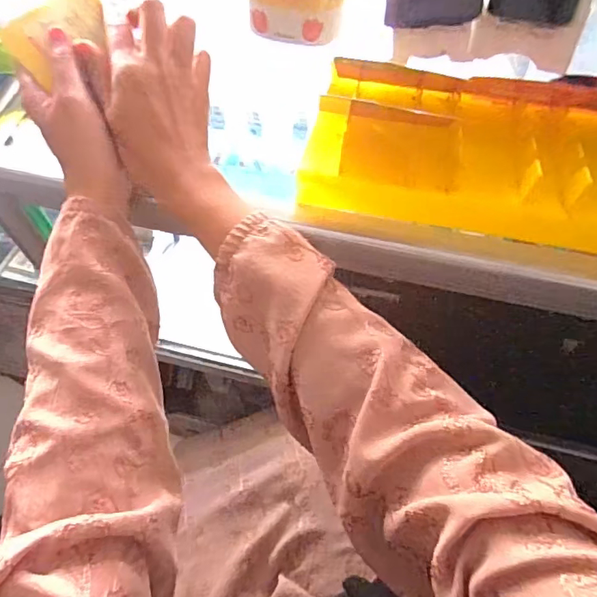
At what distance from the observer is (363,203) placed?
0.38 meters

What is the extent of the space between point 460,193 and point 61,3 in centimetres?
32.4

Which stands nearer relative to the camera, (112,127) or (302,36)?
(112,127)

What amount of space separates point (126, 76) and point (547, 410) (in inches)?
29.26

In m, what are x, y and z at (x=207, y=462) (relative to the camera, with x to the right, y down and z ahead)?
(-0.133, 0.232, 0.708)

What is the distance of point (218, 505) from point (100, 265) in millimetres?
429

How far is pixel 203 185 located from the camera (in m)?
0.36

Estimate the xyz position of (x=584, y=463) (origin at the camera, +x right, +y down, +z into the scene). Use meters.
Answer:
(0.414, 0.240, 0.766)

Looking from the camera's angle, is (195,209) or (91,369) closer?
(91,369)

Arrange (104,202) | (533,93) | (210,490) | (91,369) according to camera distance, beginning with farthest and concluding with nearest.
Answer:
(210,490) → (533,93) → (104,202) → (91,369)

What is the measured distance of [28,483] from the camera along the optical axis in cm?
28.6

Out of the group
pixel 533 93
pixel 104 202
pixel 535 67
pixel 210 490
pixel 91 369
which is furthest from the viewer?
pixel 210 490

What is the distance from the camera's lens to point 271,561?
23.78 inches

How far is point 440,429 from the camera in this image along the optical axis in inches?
11.36

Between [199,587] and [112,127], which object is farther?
[199,587]

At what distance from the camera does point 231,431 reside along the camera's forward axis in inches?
29.24

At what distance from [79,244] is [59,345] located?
7.0cm

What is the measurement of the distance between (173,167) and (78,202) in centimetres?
7.2

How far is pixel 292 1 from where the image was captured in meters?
0.46

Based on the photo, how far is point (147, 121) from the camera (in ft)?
1.14

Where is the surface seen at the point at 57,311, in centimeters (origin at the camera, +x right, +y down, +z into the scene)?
(-16.3, 0.8, 32.5)

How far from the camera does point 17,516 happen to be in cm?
28.1

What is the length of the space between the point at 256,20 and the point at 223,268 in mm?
286
